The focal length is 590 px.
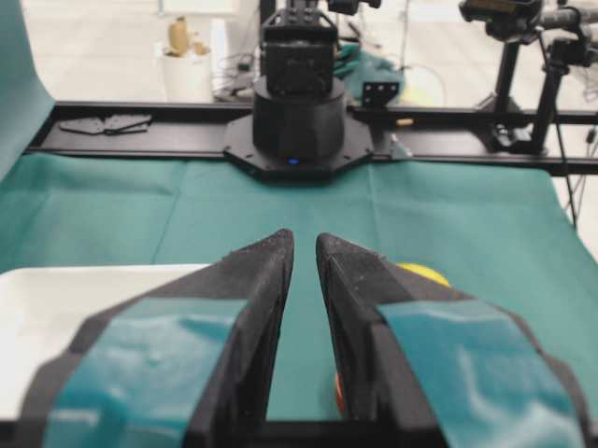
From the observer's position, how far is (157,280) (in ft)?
1.796

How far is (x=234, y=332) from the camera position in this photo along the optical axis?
0.086m

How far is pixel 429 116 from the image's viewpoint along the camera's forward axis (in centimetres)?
93.4

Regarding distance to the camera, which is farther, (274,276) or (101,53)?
(101,53)

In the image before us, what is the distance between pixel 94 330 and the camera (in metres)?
0.083

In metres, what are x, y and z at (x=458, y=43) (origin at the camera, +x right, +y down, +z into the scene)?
(1.014, -1.055, 3.543)

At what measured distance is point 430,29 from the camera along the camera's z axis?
3811 millimetres

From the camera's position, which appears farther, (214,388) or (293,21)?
(293,21)

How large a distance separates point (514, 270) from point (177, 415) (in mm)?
624

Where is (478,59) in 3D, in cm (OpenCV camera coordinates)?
(105.6, -89.2, 329.3)

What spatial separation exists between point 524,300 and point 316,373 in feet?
0.777

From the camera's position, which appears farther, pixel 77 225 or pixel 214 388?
pixel 77 225

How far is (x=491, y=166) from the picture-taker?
0.846 m

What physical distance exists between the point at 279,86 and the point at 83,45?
3.020 m

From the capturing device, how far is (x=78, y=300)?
0.556m

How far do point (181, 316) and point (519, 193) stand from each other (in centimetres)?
76.8

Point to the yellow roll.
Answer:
(422, 273)

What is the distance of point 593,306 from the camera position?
1.931ft
